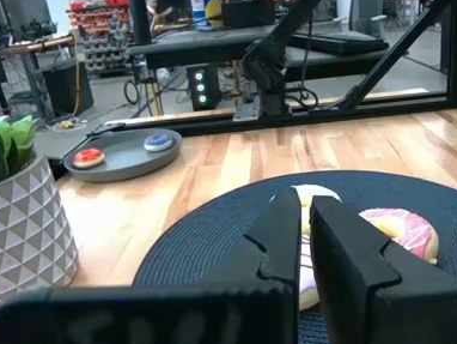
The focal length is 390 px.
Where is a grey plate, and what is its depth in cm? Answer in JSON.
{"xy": [129, 163], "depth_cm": 64.9}
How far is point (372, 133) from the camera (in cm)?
68.0
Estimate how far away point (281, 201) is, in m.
0.093
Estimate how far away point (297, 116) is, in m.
0.773
